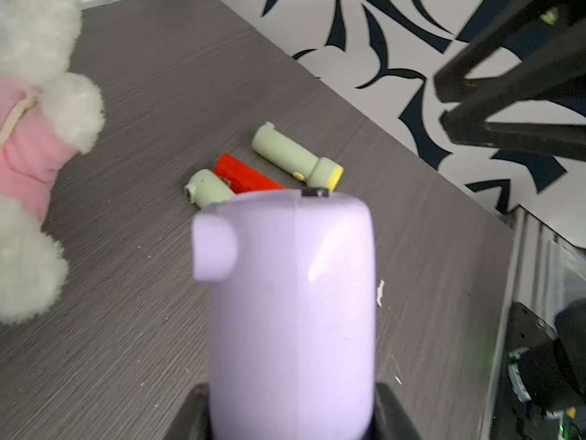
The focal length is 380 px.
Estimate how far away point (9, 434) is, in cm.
26.2
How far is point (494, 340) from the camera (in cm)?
47.4
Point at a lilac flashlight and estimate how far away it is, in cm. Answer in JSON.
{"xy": [283, 245], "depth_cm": 6.6}
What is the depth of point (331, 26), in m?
0.700
